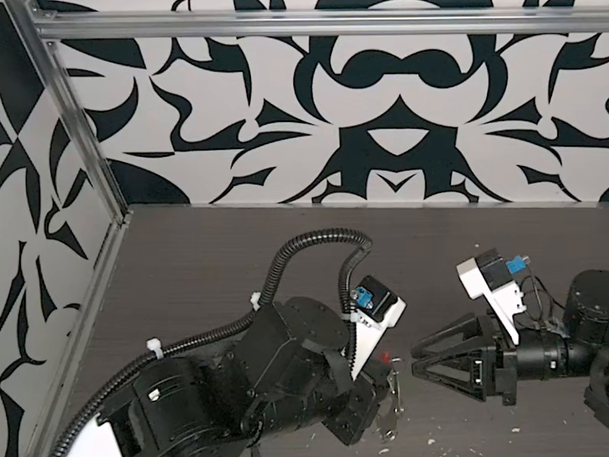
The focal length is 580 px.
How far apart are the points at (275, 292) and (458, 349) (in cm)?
22.8
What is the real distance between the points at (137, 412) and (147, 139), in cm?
86.1
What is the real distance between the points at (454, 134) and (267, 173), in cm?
39.2
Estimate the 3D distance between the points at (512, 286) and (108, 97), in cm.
86.5
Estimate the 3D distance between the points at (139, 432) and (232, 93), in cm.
80.8
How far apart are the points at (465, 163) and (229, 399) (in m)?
0.873
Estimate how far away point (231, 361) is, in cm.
44.4
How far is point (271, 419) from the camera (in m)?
0.456
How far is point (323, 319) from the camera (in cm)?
45.2
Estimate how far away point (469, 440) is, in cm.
90.7
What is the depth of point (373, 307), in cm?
51.4
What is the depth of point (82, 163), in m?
1.151
